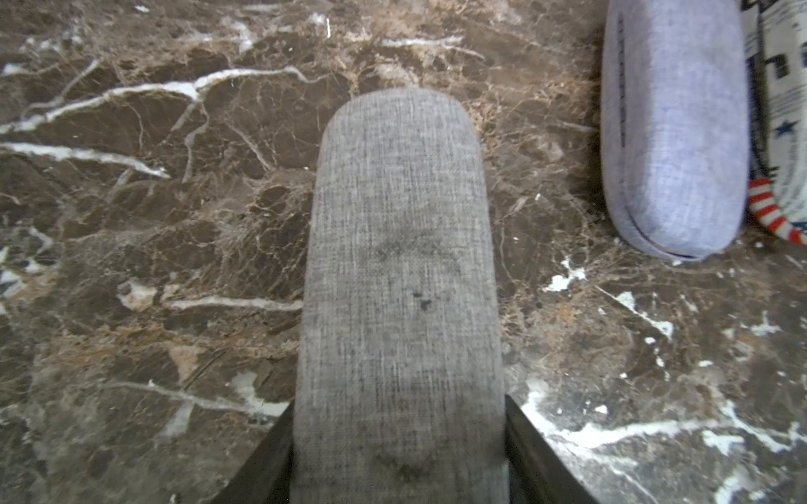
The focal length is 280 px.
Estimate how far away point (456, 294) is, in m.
0.080
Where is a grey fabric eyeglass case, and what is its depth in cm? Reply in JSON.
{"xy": [399, 284], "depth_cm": 8.0}
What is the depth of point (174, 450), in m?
0.119
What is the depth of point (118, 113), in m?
0.146
